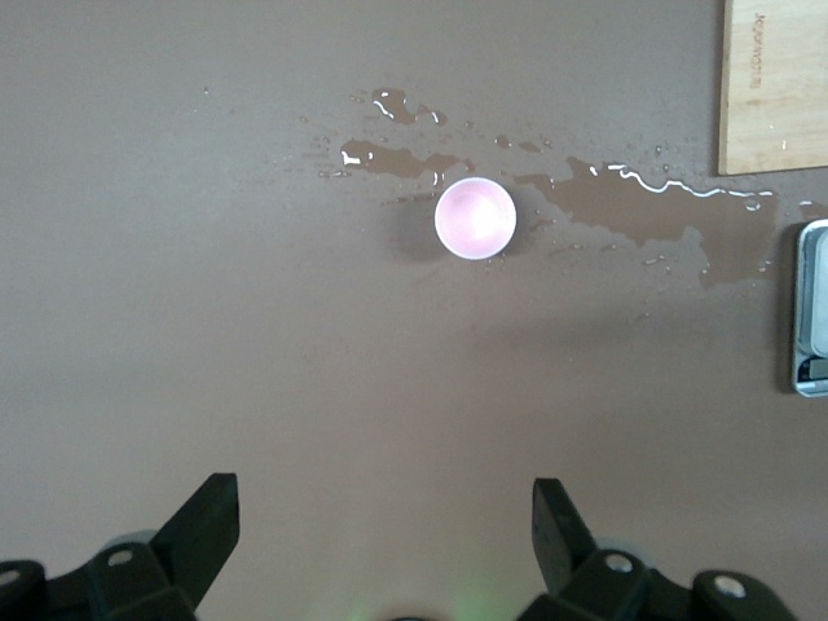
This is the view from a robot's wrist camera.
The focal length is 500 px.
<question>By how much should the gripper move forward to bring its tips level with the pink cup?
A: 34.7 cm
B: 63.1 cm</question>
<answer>A</answer>
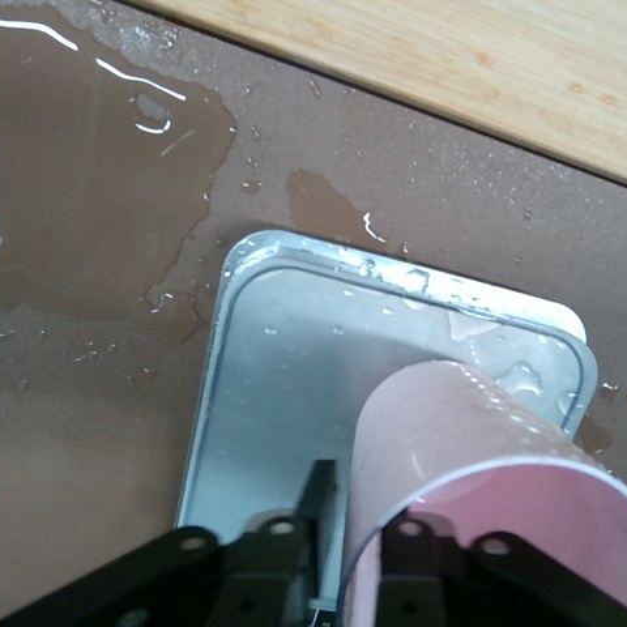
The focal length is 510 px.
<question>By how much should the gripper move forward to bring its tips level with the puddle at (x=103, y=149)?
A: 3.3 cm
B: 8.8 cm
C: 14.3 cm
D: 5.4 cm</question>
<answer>A</answer>
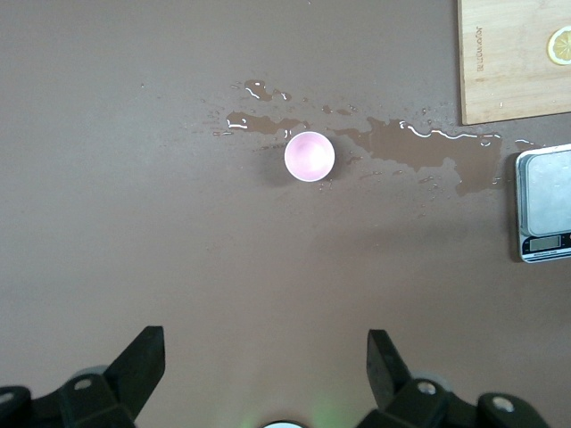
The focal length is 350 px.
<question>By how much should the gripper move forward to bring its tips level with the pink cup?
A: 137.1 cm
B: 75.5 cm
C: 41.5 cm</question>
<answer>C</answer>
